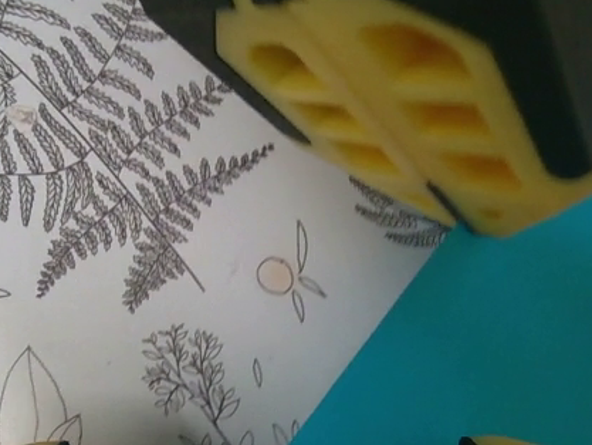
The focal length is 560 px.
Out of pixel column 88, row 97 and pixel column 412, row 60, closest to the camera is pixel column 412, row 60.
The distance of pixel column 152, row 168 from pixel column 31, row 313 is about 41 mm.
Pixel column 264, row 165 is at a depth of 130 mm.
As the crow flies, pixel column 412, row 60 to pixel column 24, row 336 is 95 mm.
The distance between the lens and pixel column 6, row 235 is 116 mm.
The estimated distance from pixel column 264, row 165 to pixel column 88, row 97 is 44 mm.
